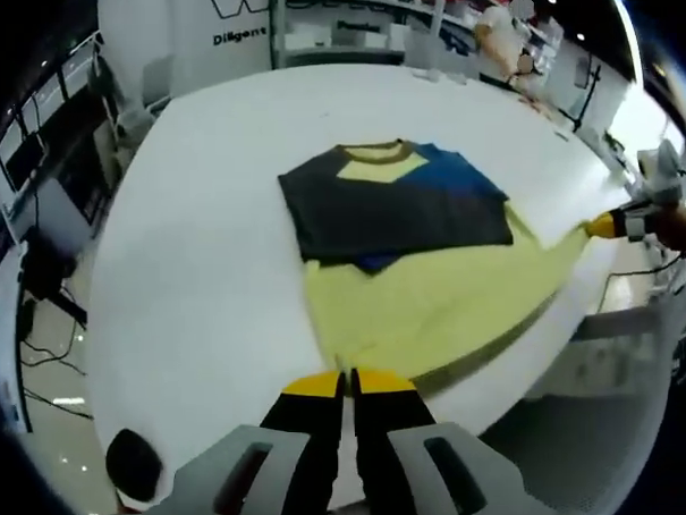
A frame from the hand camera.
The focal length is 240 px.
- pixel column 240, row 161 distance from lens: 13.9 inches.
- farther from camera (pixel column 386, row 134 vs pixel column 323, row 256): Pixel column 386, row 134.
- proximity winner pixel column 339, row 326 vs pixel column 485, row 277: Pixel column 339, row 326.
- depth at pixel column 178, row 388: 6.6 inches.
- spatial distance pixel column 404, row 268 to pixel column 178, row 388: 10.6 inches.
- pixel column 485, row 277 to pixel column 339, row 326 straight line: 7.1 inches.
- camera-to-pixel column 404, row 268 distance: 10.0 inches.
